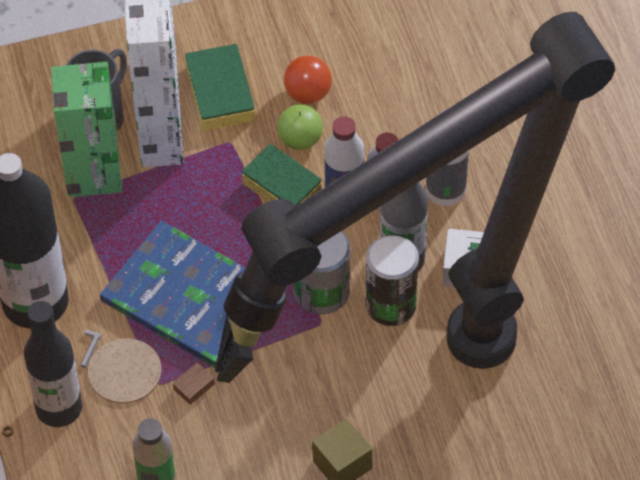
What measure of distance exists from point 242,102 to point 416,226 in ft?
1.163

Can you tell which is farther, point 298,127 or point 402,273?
point 298,127

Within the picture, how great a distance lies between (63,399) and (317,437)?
0.319 m

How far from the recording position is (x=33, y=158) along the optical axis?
3406 mm

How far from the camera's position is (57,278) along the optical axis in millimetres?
3199

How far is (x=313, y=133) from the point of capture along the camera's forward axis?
337.3 centimetres

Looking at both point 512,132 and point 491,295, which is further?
point 512,132

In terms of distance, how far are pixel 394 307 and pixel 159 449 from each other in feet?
1.227

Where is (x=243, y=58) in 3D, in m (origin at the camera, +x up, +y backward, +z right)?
(0.252, -3.496, -0.106)

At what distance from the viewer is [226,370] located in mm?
2981

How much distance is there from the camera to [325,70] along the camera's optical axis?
3413 mm

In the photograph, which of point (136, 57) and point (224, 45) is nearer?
point (136, 57)

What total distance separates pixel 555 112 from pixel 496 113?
77mm

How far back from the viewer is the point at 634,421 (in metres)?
3.176

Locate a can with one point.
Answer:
[327, 278]

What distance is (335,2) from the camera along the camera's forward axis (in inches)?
139.73

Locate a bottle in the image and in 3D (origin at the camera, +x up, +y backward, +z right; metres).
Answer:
(51, 369), at (-0.158, -3.061, -0.327)

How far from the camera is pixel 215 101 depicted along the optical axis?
11.210ft

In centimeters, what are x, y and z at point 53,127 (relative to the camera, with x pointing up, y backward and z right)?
(15.4, -343.4, -36.4)
